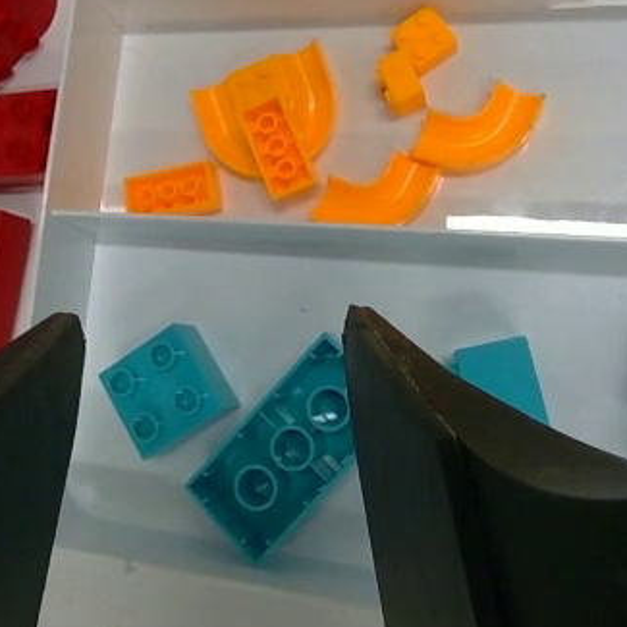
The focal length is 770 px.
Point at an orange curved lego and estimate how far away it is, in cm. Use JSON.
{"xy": [477, 141], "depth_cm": 23.6}
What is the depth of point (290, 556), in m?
0.237
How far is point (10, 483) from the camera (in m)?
0.103
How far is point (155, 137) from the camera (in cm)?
27.7
